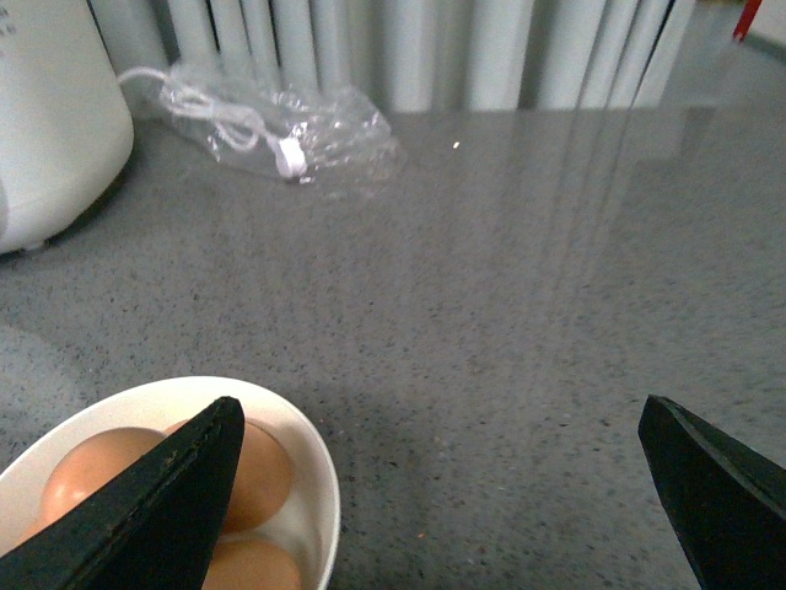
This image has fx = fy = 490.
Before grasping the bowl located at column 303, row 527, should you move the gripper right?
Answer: No
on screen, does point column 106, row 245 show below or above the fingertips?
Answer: Above
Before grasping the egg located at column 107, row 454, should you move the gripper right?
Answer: No
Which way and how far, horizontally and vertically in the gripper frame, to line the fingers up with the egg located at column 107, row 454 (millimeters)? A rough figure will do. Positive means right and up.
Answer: -86, -32
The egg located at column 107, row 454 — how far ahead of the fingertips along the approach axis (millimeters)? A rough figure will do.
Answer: 17
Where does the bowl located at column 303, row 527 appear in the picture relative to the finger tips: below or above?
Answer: Below
